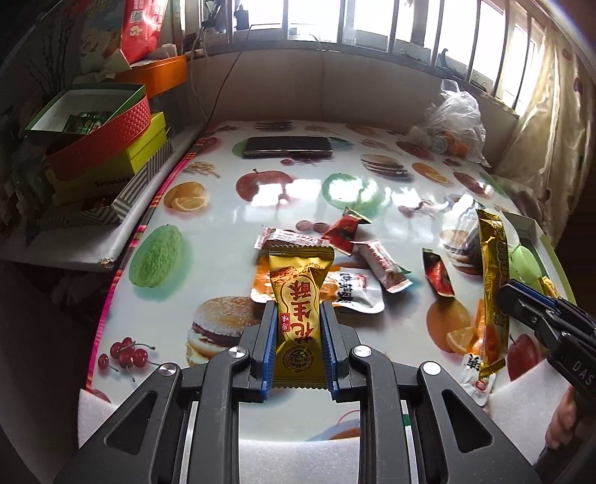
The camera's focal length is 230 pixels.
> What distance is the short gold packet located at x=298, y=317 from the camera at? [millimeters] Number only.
108
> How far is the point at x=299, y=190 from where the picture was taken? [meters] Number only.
0.316
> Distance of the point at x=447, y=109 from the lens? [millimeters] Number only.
382
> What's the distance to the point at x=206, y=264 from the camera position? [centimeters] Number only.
22.9
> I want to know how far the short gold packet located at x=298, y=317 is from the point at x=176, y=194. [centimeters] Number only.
29.0
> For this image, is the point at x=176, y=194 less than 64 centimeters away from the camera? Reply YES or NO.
YES
